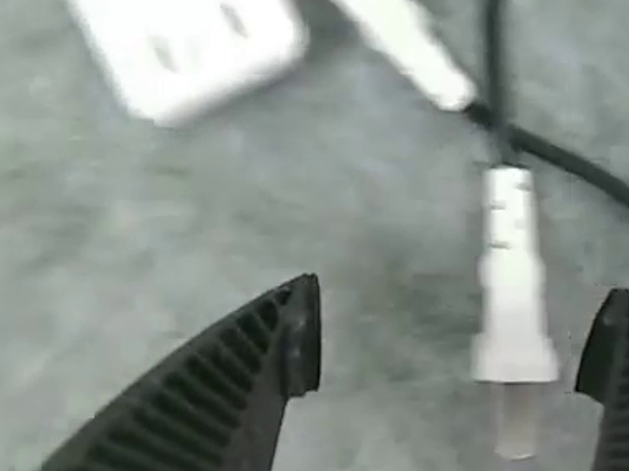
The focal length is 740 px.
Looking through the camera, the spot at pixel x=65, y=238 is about 14.5 cm away.
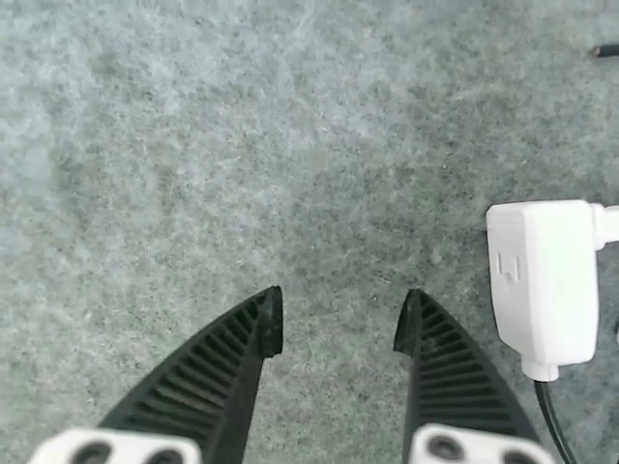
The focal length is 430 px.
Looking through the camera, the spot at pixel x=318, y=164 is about 15.5 cm away.
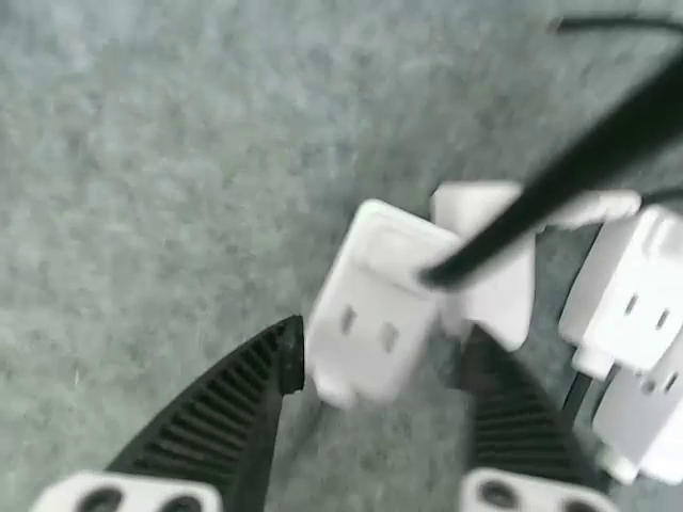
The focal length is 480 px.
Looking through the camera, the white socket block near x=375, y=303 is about 13.8 cm away.
